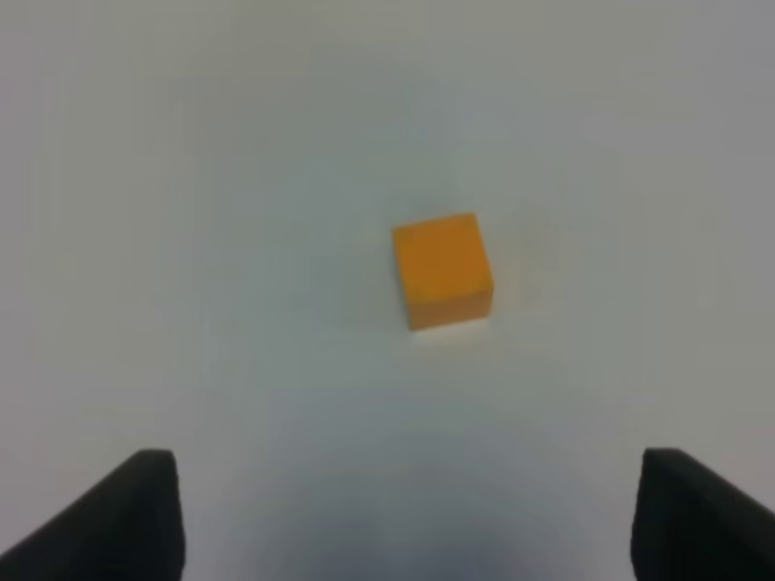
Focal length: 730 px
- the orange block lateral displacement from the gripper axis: Right by 19 mm
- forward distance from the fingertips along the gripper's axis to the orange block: 185 mm
